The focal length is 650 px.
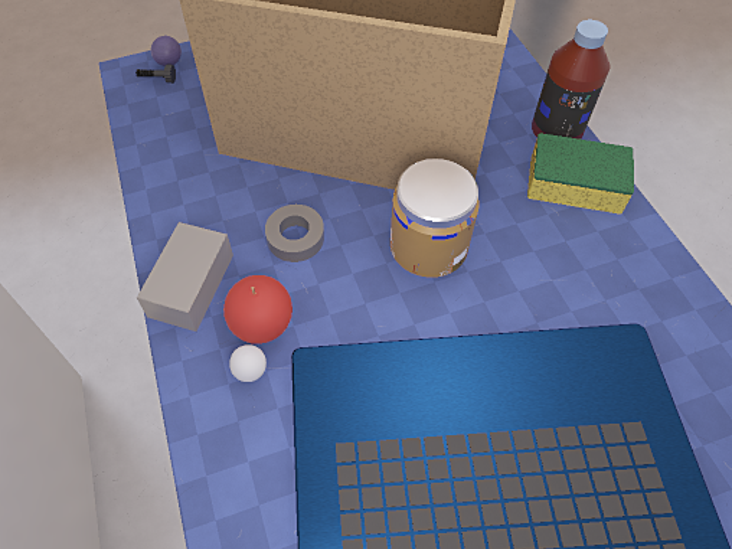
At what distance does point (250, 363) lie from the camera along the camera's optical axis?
0.591 m

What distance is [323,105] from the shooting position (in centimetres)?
65.1

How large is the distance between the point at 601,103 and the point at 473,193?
5.297 feet

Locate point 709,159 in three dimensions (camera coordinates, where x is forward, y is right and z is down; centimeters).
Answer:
(191.0, 97.3, -33.2)

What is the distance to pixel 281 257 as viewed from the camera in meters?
0.681

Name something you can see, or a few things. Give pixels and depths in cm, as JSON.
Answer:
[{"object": "ball", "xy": [166, 51], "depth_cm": 81.2}, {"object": "block", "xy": [186, 275], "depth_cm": 62.6}, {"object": "bottle", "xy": [572, 84], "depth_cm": 69.2}]

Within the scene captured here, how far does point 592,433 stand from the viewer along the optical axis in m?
0.585

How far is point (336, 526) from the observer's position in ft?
1.777

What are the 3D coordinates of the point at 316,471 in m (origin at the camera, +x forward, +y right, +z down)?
(0.563, -0.043, 0.165)

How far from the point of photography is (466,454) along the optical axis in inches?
22.58

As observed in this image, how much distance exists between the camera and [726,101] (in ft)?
6.667

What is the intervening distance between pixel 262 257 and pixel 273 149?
0.431 feet

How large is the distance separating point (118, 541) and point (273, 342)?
3.150 ft

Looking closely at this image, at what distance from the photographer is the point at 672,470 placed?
1.874 ft
